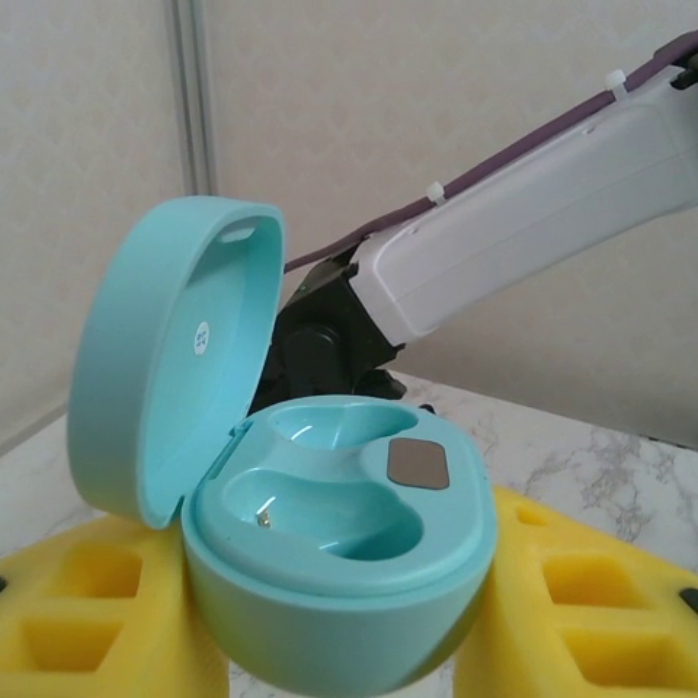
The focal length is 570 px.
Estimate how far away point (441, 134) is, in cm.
65.8
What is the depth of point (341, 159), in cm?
72.7
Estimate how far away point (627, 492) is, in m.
0.567
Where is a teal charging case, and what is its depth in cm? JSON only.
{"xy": [336, 515], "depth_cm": 8.1}
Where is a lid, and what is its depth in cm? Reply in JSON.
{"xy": [179, 393], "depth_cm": 8.7}
